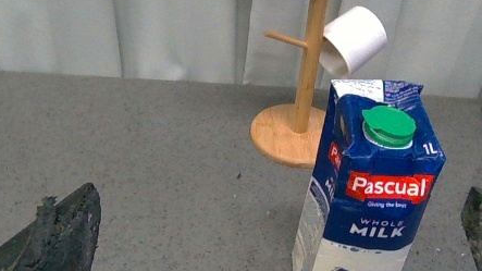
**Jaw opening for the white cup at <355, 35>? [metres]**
0.085 metres.

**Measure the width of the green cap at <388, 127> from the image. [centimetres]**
3.3 centimetres.

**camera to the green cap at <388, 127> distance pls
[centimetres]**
27.2 centimetres.

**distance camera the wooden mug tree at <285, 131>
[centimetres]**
58.5 centimetres.

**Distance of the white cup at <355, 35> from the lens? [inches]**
20.0 inches.

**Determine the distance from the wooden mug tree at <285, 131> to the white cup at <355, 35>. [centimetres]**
15.6 centimetres.

